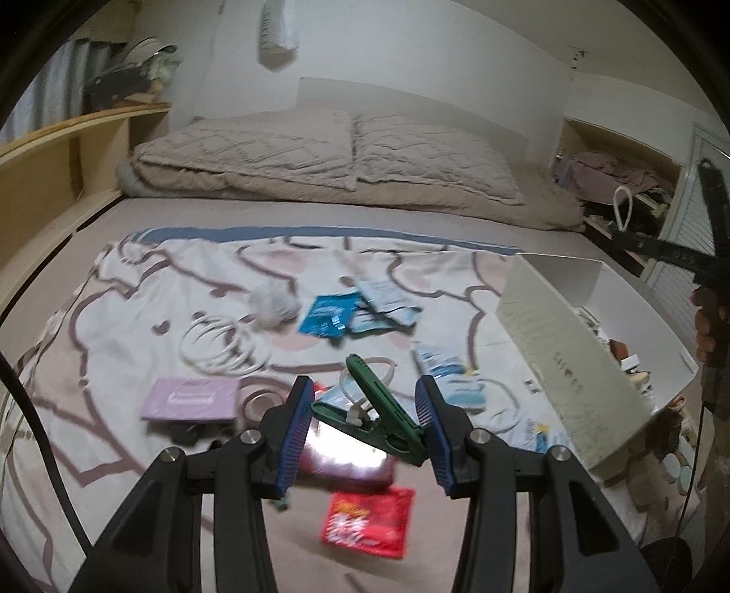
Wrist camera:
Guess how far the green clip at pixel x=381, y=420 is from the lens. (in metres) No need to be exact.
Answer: 0.10 m
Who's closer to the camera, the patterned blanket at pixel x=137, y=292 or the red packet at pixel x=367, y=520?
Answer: The red packet
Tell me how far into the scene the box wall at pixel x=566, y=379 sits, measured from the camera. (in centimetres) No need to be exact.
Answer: 27 cm
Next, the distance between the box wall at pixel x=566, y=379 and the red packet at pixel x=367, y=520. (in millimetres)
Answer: 276 mm
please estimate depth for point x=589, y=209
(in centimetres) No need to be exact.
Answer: 104 cm
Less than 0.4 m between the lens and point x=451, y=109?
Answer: Nope
